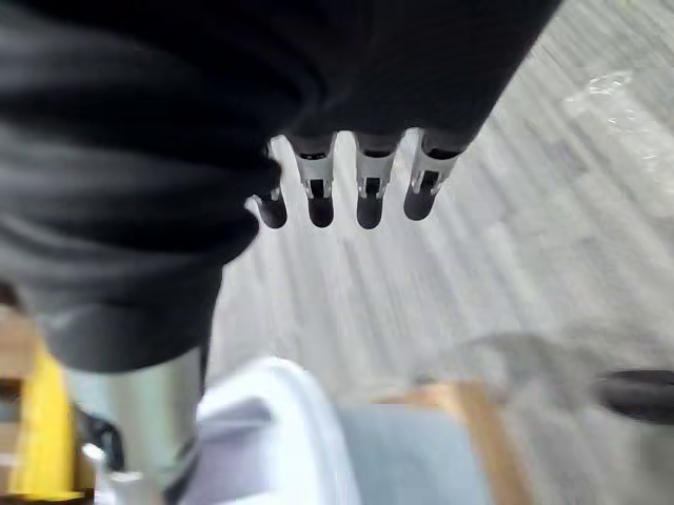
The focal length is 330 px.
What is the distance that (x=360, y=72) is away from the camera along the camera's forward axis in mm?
66

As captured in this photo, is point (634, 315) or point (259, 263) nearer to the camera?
point (634, 315)

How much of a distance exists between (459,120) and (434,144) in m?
0.021

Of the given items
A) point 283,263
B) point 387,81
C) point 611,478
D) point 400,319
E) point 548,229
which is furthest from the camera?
point 283,263

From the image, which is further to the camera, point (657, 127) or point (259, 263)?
point (259, 263)

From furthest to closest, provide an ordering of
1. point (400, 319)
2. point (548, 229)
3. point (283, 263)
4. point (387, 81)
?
point (283, 263), point (400, 319), point (548, 229), point (387, 81)

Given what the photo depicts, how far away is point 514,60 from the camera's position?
0.071 metres

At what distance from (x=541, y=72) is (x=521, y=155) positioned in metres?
0.167

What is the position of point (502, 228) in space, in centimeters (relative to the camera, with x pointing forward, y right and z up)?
(63.3, 34.7, 7.7)

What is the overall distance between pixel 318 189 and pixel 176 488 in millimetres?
148

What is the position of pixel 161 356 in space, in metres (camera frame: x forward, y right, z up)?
(0.088, -0.042, -0.023)

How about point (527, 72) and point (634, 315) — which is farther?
point (527, 72)

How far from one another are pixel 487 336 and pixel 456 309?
7.2cm

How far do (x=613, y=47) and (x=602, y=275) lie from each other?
0.406 metres

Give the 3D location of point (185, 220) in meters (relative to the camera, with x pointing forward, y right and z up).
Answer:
(0.059, -0.024, 0.009)

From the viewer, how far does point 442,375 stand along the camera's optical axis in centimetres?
65.0

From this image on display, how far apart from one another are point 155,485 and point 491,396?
23.84 inches

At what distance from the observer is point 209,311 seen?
9.2 cm

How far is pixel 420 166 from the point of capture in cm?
13.5

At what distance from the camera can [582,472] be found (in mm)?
495

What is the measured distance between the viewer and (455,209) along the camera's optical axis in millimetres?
694

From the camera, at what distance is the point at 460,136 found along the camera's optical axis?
0.100 metres

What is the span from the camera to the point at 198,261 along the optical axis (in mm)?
64
